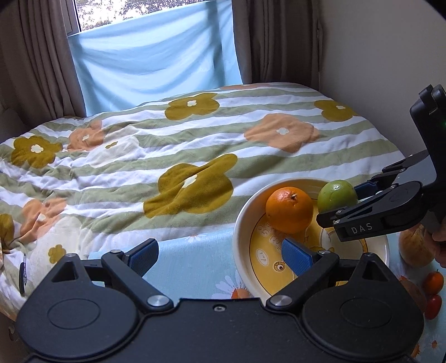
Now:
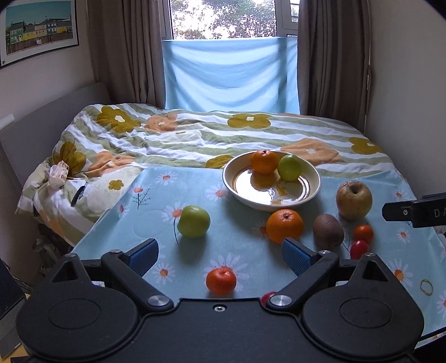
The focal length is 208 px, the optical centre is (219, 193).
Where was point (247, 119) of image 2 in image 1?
[188, 104]
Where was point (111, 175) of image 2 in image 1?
[47, 239]
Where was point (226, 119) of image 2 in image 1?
[162, 111]
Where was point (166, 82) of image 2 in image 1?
[81, 84]
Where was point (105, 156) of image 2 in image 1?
[32, 208]
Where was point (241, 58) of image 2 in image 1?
[165, 33]
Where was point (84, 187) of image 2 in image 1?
[24, 264]
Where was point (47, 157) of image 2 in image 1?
out of view
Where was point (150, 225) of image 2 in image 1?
out of view
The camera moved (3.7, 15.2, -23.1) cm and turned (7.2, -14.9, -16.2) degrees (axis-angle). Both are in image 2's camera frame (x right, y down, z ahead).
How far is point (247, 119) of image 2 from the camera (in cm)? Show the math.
Match in image 1: (188, 104)
Lens distortion: too large to triangulate
Depth by eye ≈ 121.4 cm
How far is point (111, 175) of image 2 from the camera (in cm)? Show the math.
Match in image 1: (47, 239)
Lens distortion: too large to triangulate
Depth by eye ≈ 82.8 cm
